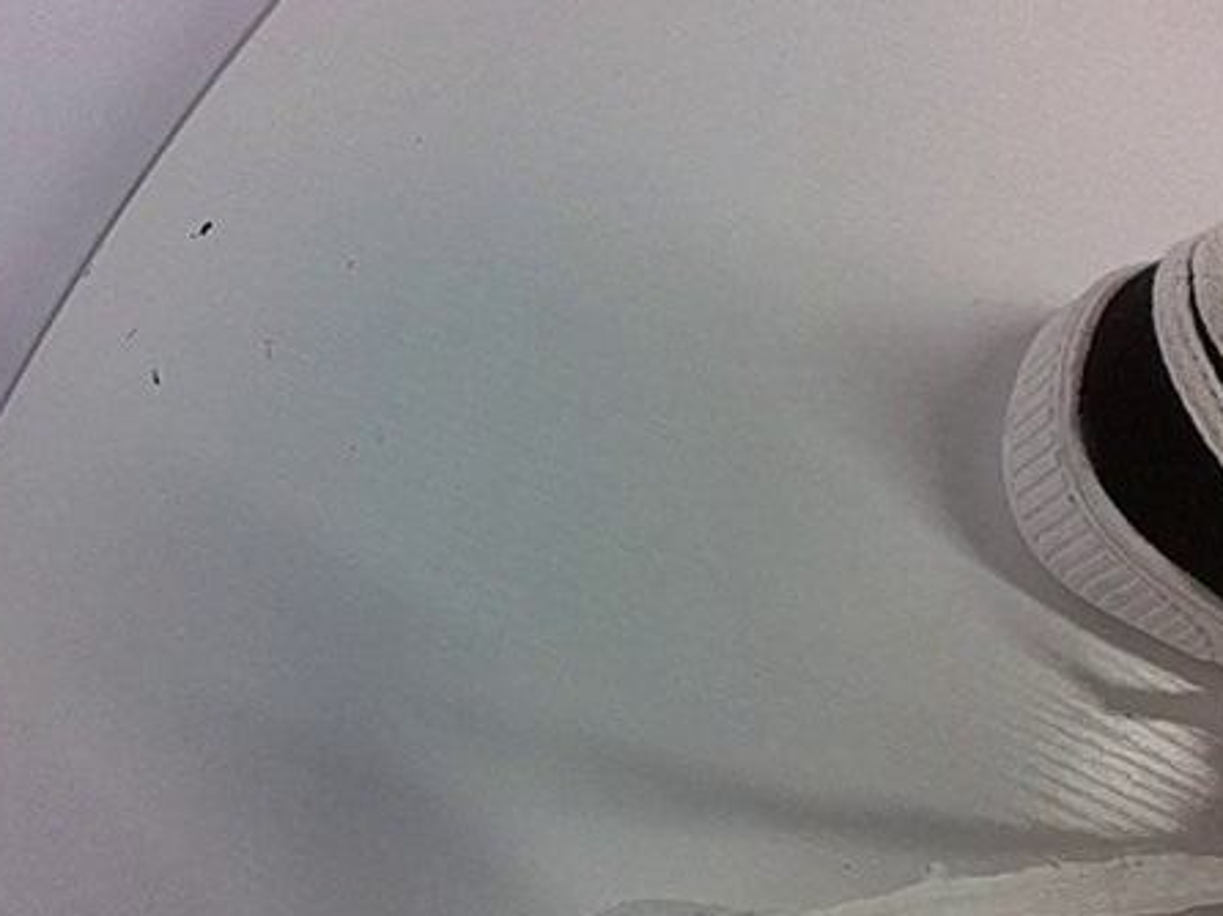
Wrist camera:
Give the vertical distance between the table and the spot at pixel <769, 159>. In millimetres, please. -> 0
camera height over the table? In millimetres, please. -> 215
